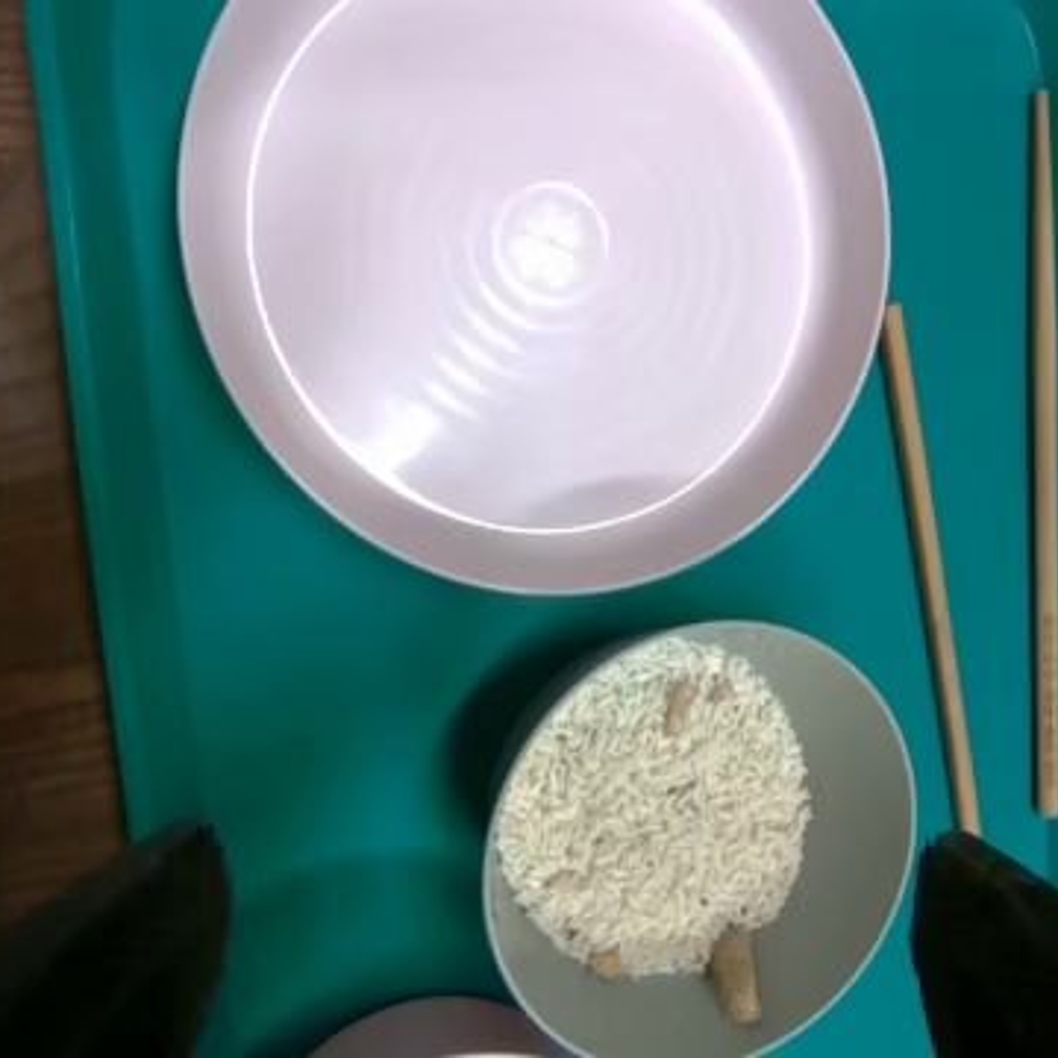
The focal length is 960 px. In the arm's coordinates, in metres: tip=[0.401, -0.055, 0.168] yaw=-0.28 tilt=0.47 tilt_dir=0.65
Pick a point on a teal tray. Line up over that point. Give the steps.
Teal tray: at (321, 674)
Spot straight below the gripper: (386, 603)
Error right in the image ≈ -0.017 m
Error up in the image ≈ -0.018 m
Image right, in the arm's axes = (cos(yaw), sin(yaw)) = (cos(-0.28), sin(-0.28)) = (0.961, -0.276)
Image up, in the arm's axes = (-sin(yaw), cos(yaw)) = (0.276, 0.961)
Move = error right × image right + error up × image up = -0.017 × (0.961, -0.276) + (-0.018) × (0.276, 0.961) = (-0.021, -0.013) m
New position = tip + move = (0.401, -0.055) + (-0.021, -0.013) = (0.380, -0.068) m
Distance to move = √((-0.021)² + (-0.013)²) = 0.025 m
Already lined up (within 0.02 m)? 0.025 ≥ 0.02, so no
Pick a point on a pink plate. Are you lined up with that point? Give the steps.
Pink plate: at (536, 195)
Spot straight below the gripper: (386, 603)
Error right in the image ≈ 0.039 m
Error up in the image ≈ 0.110 m
Image right, in the arm's axes = (cos(yaw), sin(yaw)) = (cos(-0.28), sin(-0.28)) = (0.961, -0.276)
Image up, in the arm's axes = (-sin(yaw), cos(yaw)) = (0.276, 0.961)
Move = error right × image right + error up × image up = 0.039 × (0.961, -0.276) + 0.110 × (0.276, 0.961) = (0.068, 0.095) m
New position = tip + move = (0.401, -0.055) + (0.068, 0.095) = (0.469, 0.040) m
Distance to move = √(0.068² + 0.095²) = 0.117 m
Lined up (within 0.02 m)? 0.117 ≥ 0.02, so no
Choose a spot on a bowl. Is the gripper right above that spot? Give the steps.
Bowl: at (648, 1015)
Spot straight below the gripper: (386, 603)
Error right in the image ≈ 0.067 m
Error up in the image ≈ -0.111 m
Image right, in the arm's axes = (cos(yaw), sin(yaw)) = (cos(-0.28), sin(-0.28)) = (0.961, -0.276)
Image up, in the arm's axes = (-sin(yaw), cos(yaw)) = (0.276, 0.961)
Move = error right × image right + error up × image up = 0.067 × (0.961, -0.276) + (-0.111) × (0.276, 0.961) = (0.034, -0.125) m
New position = tip + move = (0.401, -0.055) + (0.034, -0.125) = (0.435, -0.180) m
Distance to move = √(0.034² + (-0.125)²) = 0.130 m
Lined up (within 0.02 m)? 0.130 ≥ 0.02, so no
